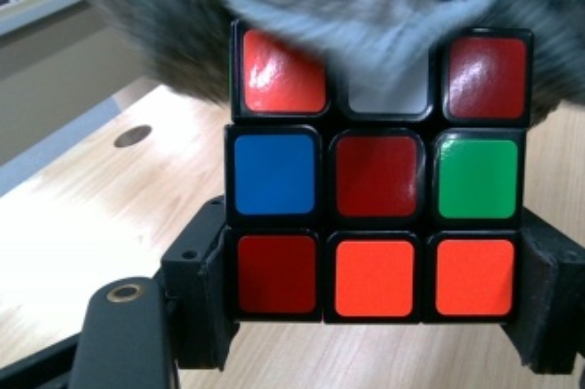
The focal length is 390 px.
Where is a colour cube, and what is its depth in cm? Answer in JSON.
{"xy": [376, 174], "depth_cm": 8.1}
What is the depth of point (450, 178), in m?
0.081
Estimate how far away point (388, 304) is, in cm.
8.4
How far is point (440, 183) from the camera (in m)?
0.081
